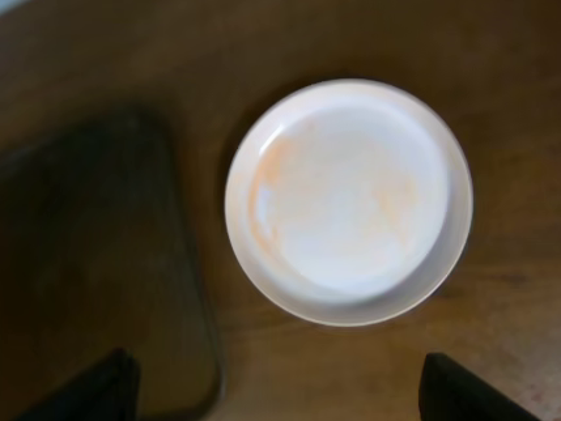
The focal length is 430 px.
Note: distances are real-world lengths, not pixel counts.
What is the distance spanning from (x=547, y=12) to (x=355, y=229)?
8.89 inches

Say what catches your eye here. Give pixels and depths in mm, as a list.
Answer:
- top plate (348, 200): 351 mm

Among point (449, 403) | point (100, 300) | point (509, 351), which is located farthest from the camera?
point (100, 300)

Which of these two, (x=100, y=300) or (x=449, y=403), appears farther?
(x=100, y=300)

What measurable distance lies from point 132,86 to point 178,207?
0.138 metres

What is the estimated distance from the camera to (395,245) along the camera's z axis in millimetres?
338

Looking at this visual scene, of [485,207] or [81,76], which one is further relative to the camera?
[81,76]

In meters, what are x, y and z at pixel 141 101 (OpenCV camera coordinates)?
(-0.139, -0.109, 0.425)

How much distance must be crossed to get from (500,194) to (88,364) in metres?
0.397

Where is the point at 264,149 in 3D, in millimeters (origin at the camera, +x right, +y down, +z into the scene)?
(-14, -52, 367)

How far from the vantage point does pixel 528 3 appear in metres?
0.336

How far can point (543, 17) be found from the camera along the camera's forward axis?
332 mm

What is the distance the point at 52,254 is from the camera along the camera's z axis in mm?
432

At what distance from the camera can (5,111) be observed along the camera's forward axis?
0.475 meters

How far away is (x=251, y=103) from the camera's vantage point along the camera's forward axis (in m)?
0.391

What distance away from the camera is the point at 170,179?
0.404 metres

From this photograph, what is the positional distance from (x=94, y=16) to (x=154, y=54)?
95 mm

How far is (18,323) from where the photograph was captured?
0.434 m
